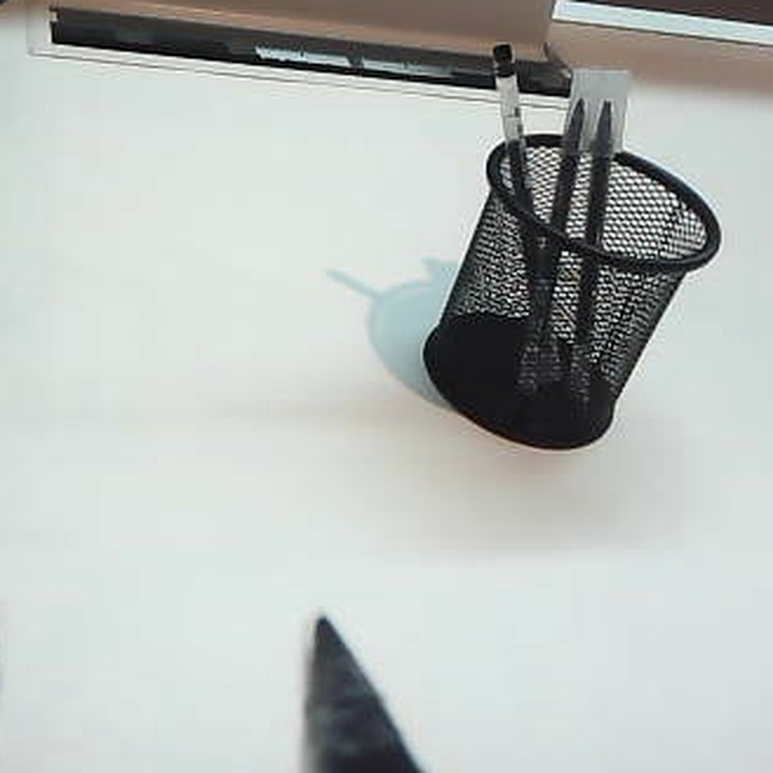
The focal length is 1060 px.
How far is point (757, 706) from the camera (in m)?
0.349
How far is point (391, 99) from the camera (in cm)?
67.4
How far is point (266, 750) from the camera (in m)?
0.303
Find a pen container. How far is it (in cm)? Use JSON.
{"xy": [553, 311], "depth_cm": 40.1}
